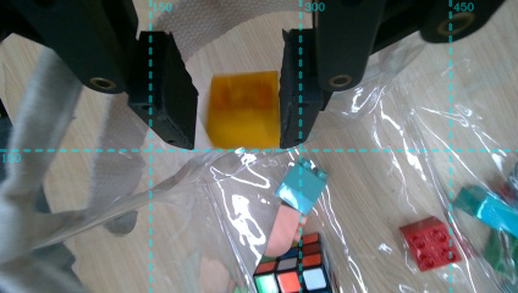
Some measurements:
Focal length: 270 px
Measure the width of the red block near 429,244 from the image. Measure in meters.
0.031 m
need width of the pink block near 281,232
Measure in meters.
0.025 m
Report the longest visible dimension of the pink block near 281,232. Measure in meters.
0.042 m
